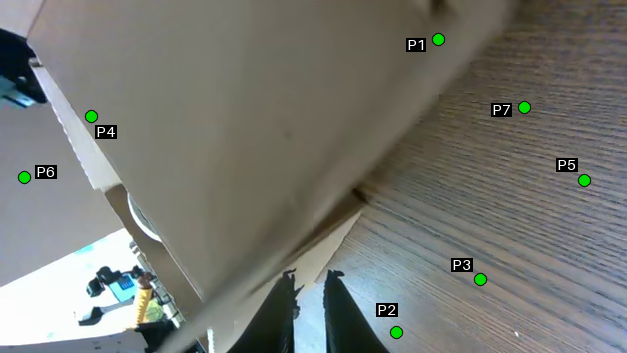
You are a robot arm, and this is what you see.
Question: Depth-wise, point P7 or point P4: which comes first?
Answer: point P7

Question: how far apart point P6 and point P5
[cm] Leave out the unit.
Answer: 102.7

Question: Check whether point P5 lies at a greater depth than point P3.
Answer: No.

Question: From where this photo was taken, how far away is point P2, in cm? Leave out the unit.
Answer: 21.9

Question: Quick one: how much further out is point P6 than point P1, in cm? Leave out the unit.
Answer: 66.1

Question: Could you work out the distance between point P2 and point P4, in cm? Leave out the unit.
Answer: 22.7

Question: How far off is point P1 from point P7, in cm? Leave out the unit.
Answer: 3.6

